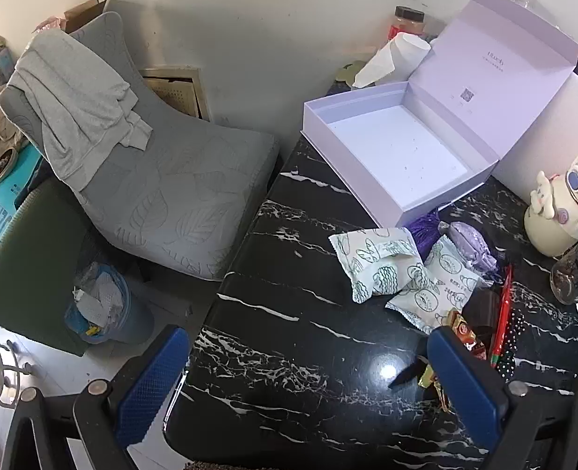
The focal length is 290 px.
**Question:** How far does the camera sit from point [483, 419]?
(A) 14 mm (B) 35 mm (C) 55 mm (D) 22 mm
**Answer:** C

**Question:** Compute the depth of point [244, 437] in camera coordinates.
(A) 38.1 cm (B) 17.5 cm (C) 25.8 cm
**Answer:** C

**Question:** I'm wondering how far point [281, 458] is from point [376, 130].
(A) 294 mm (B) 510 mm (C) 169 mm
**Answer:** B

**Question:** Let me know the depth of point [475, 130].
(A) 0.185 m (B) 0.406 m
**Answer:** B

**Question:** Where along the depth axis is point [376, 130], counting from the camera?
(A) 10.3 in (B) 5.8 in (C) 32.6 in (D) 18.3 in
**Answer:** D

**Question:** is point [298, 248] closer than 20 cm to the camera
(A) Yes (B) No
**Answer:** B

